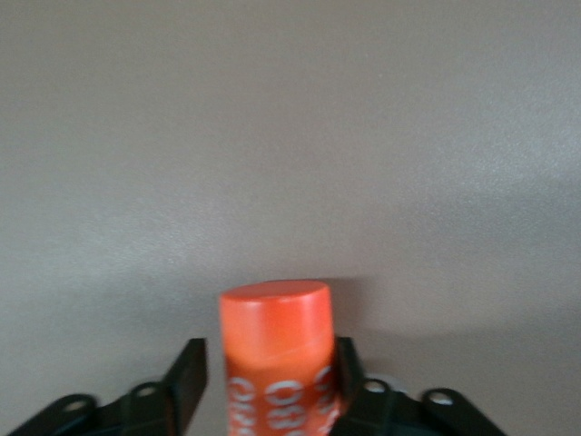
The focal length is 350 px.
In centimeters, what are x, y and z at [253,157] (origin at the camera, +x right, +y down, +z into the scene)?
(-2.0, -3.2, 17.5)

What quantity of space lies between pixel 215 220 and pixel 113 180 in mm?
63

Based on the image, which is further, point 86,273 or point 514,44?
point 86,273

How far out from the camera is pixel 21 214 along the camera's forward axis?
0.20m

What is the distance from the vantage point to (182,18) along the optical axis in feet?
0.61

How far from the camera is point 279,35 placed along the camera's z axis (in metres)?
0.17

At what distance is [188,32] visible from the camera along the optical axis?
0.18 meters

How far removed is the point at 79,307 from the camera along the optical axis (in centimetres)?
19.0

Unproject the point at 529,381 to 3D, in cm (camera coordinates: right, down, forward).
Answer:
(10.1, 6.8, 15.0)

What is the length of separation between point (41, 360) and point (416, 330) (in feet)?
0.66

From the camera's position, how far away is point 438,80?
16.1cm

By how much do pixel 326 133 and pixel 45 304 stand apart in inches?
7.04

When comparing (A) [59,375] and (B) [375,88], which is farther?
(A) [59,375]

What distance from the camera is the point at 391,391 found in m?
0.11

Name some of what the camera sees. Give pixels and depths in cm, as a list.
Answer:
- cylinder (277, 358): 12.6 cm

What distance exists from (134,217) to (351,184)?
0.11 m

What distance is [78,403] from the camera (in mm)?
104

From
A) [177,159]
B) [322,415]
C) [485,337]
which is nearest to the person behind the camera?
[322,415]
